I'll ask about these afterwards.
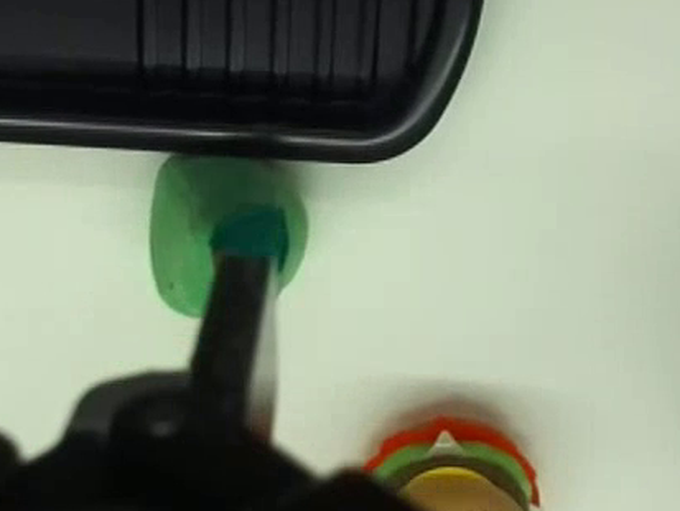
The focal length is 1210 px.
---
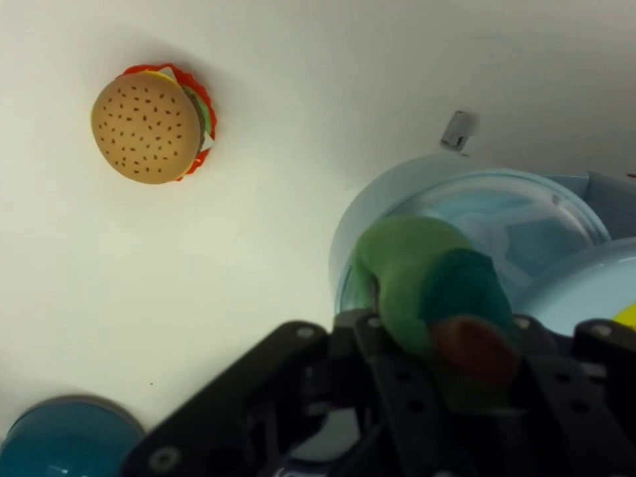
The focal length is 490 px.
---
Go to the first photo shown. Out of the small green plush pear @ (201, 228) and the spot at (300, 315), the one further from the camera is the spot at (300, 315).
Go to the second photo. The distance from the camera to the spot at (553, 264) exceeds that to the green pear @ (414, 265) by seven centimetres.
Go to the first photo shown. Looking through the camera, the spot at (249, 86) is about forty-eight centimetres away.
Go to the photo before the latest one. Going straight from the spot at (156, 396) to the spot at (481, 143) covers thirty-eight centimetres.
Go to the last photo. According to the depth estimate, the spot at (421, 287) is thirteen centimetres from the camera.
